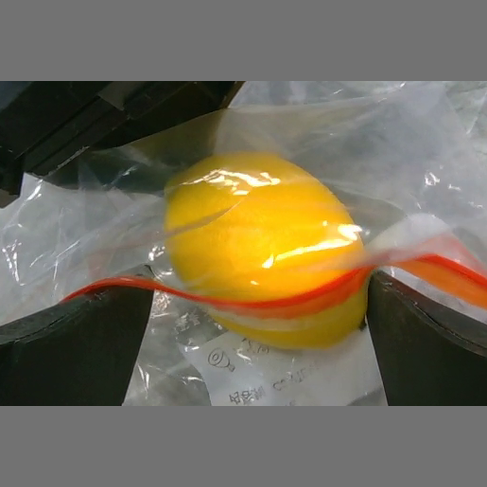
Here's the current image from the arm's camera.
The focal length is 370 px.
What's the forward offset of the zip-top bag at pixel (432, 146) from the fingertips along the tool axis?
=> In the pointing direction, the distance still to close between the jaws and the zip-top bag at pixel (432, 146) is 66 millimetres.
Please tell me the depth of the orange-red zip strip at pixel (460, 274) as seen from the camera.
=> The z-distance from the camera to the orange-red zip strip at pixel (460, 274) is 150 millimetres.
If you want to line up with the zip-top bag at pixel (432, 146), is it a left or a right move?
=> In the photo, the zip-top bag at pixel (432, 146) is found to the right of the gripper.
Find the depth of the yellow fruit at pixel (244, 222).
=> The range from the camera to the yellow fruit at pixel (244, 222) is 131 millimetres.
